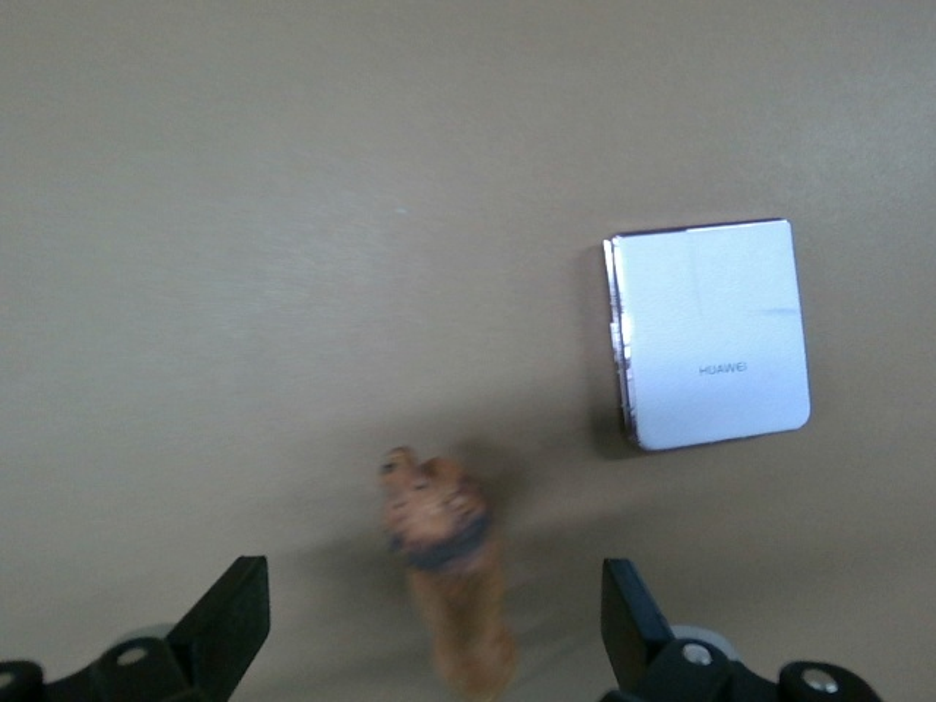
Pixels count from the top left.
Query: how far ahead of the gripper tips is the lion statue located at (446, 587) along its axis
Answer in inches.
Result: around 0.9 in
